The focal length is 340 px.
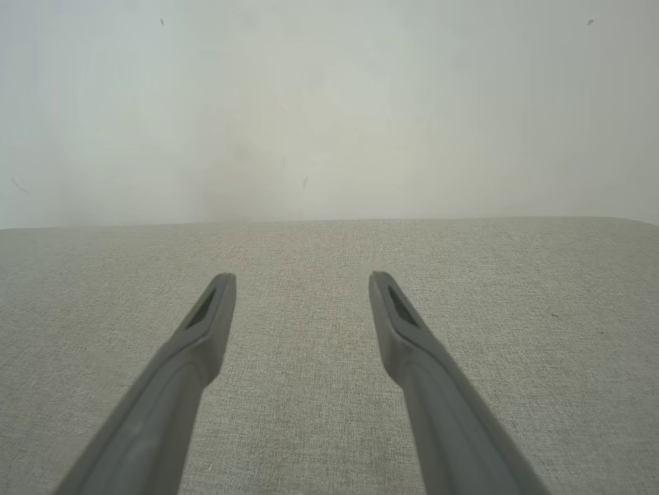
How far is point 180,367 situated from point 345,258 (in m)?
0.245

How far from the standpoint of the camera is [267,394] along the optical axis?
19.1 centimetres

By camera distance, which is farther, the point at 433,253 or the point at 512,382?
the point at 433,253

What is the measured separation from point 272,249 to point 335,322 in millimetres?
127

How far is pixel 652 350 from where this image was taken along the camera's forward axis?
210mm

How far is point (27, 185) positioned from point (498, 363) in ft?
2.641

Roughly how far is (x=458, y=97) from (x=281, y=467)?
18.90 inches

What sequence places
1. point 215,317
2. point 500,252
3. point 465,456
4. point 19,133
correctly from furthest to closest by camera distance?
1. point 19,133
2. point 500,252
3. point 215,317
4. point 465,456

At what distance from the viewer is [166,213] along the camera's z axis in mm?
597

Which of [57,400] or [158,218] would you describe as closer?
[57,400]

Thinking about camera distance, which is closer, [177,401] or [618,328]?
[177,401]

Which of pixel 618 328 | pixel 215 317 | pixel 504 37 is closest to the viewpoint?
pixel 215 317

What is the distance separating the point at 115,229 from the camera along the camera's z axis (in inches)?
15.90

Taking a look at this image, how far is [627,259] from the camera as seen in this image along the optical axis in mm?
302

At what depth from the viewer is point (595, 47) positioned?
0.419 metres

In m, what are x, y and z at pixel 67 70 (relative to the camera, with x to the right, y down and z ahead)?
(-0.409, -0.277, 0.487)

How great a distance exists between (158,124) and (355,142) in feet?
1.031

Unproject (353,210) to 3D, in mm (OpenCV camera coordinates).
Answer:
(38, -62, 563)

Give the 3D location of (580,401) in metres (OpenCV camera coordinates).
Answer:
(0.135, 0.083, 0.182)

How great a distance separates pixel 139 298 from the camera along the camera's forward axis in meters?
0.270

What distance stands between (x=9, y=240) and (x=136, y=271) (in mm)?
244

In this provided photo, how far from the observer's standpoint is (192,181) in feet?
1.840

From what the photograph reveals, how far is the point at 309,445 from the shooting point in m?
0.167
